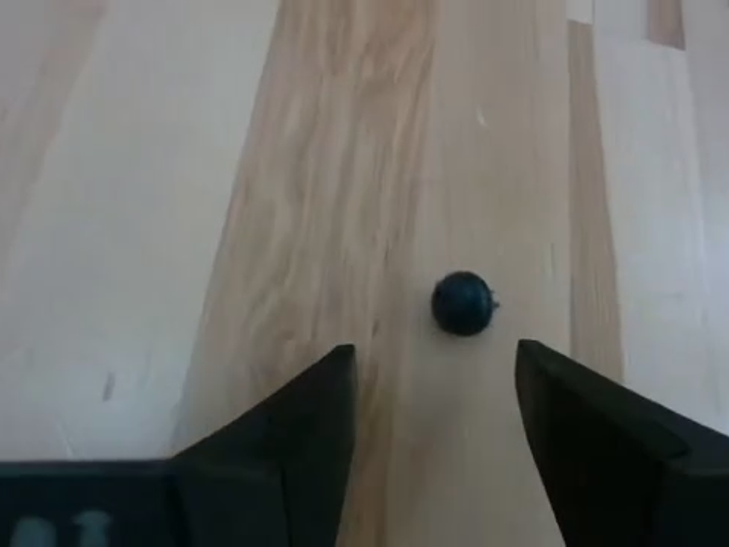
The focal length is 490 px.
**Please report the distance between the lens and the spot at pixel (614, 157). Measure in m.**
0.145m

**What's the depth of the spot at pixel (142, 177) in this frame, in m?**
0.120m

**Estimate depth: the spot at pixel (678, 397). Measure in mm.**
123mm

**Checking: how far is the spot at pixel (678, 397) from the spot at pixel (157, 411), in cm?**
12.7cm

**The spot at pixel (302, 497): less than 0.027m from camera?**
no

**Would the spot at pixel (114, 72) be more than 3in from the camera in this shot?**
yes

